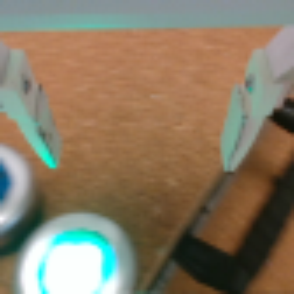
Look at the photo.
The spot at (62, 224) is 3.7 cm above the work surface.
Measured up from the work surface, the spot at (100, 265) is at 3.8 cm.
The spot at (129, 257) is 3.3 cm above the work surface.
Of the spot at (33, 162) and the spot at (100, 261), the spot at (33, 162) is lower.
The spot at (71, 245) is 3.9 cm above the work surface.
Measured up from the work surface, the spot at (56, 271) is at 3.9 cm.
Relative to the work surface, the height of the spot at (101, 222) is 3.6 cm.
